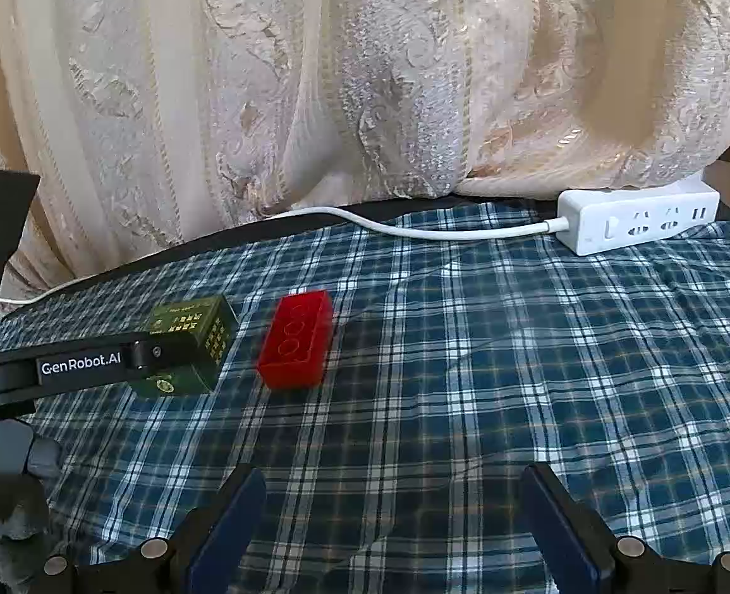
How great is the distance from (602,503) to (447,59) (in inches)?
11.16

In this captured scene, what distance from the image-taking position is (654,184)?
9.51 inches

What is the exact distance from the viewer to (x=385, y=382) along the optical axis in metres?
0.205

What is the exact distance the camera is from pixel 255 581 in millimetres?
127

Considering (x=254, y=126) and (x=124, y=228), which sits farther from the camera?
(x=124, y=228)

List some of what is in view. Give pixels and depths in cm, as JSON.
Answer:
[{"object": "white power strip", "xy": [638, 221], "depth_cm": 25.3}, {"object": "cream curtain", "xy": [392, 75], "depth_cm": 24.9}]

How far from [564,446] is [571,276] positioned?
13.9 cm

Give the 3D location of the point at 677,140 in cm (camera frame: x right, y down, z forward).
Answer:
(20.8, -12.1, 18.9)

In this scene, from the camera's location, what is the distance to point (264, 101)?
32.7cm

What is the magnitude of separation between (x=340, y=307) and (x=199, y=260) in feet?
0.696

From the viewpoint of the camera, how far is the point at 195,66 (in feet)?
1.003

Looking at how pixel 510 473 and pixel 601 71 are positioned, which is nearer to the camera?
pixel 510 473

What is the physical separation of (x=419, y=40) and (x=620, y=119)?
0.161 meters

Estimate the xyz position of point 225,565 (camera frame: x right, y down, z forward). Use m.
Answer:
(-0.034, 0.060, 0.070)

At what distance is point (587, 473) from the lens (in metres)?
0.135

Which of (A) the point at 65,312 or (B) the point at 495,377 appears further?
(A) the point at 65,312

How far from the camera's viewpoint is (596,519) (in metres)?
0.067

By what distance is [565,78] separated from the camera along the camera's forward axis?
284 mm
